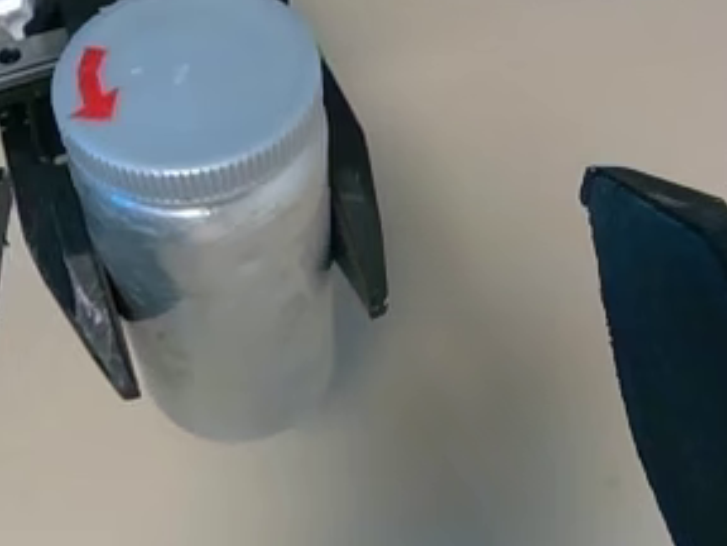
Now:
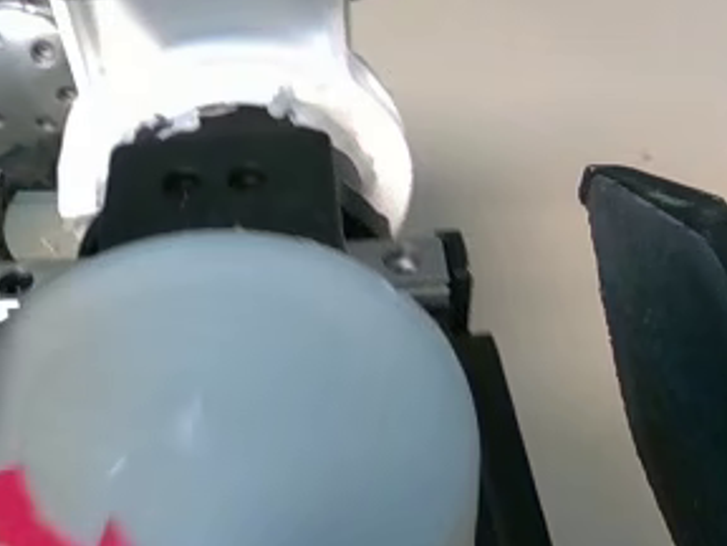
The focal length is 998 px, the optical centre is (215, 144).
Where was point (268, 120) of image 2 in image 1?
out of view
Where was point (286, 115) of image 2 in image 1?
out of view
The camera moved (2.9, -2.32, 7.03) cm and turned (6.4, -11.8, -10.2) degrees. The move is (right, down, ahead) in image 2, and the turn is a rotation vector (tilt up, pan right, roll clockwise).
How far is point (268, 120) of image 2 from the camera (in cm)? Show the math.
Same point in image 1: out of view, so can't triangulate
Estimated depth: about 19.0 cm
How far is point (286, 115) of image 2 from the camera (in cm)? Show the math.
Same point in image 1: out of view, so can't triangulate
Estimated depth: about 19.3 cm
